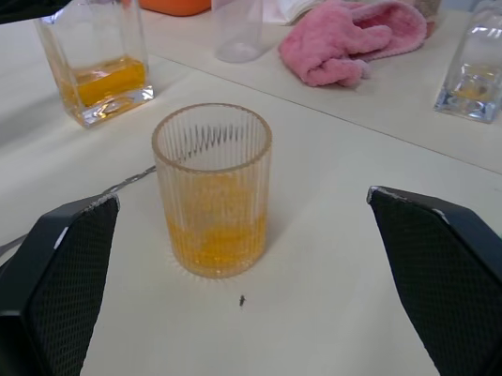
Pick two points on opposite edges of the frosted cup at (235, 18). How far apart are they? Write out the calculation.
Physical size ≈ 6.2 cm
Endpoints: (213, 18), (262, 18)
Size in the image = 262 - 213 = 49 px
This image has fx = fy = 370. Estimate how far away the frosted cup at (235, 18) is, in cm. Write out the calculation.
Depth = focal length · physical size / size in the image = 370 · 6.2 / 49 = 46.8 cm
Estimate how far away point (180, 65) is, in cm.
49.3
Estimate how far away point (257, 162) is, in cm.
19.2
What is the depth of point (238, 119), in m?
0.234
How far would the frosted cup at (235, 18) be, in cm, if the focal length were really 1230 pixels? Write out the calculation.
Depth = focal length · physical size / size in the image = 1230 · 6.2 / 49 = 155.6 cm
